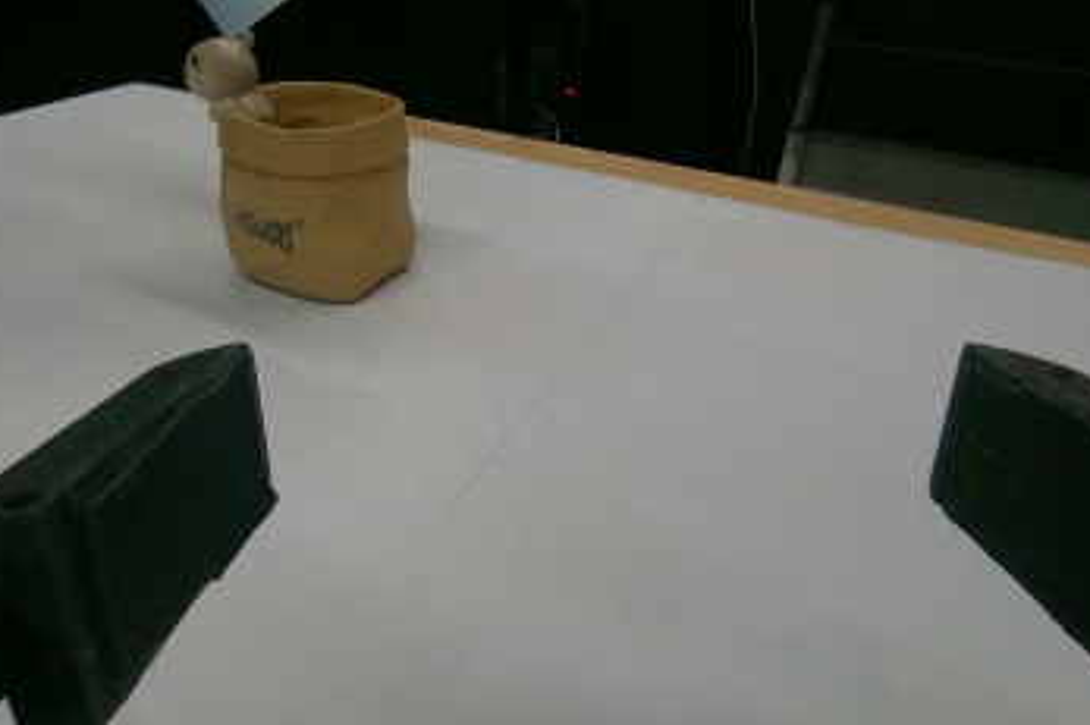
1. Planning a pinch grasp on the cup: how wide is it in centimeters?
7.8
